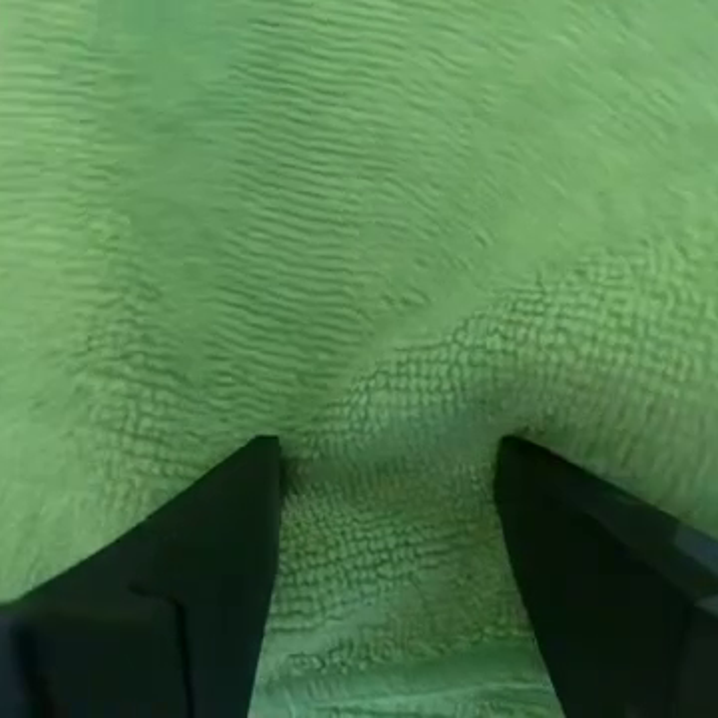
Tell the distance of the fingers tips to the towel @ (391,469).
0.4 centimetres
